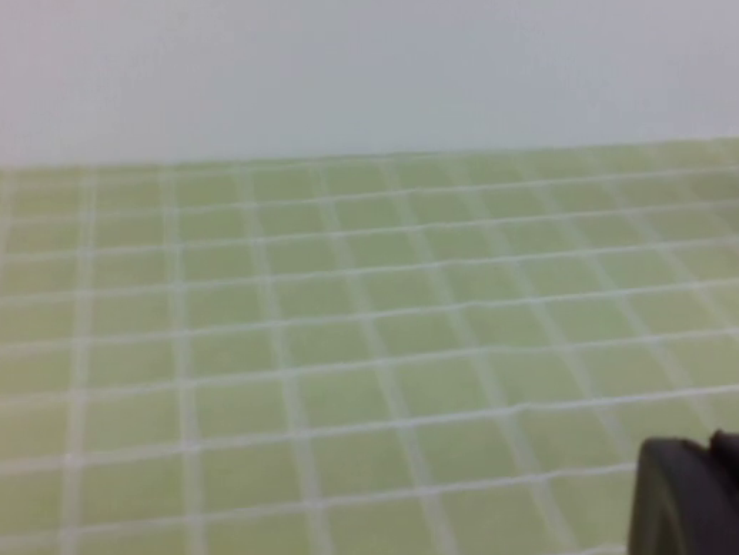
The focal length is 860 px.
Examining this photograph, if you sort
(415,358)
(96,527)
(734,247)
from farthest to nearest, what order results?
(734,247)
(415,358)
(96,527)

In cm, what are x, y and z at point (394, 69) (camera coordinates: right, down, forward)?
(1.5, -12.7, 53.0)

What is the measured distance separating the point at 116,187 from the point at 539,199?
259 mm

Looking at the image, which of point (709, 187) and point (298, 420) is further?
point (709, 187)

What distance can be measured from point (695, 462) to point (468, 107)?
472mm

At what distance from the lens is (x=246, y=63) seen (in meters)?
0.509

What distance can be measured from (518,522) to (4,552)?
19.2cm

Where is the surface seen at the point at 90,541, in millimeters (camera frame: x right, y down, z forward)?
(-101, 96, 315)

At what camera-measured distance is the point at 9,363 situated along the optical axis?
38.4 cm

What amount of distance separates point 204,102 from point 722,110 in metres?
0.345

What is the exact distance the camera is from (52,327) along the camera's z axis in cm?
40.6

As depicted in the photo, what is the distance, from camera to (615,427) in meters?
0.392

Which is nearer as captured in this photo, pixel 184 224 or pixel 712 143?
pixel 184 224

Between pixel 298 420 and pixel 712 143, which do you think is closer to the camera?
pixel 298 420

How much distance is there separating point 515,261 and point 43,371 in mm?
256

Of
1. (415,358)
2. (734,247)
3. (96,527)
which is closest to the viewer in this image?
(96,527)

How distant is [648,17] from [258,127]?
249mm

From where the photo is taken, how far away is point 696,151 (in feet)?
2.026

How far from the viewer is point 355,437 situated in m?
0.371

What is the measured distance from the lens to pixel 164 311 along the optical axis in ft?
1.391

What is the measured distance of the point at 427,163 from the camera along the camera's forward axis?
569 mm

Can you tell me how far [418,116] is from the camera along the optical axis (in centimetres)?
55.3

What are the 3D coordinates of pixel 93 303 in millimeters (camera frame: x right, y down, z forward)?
(-135, 13, 422)
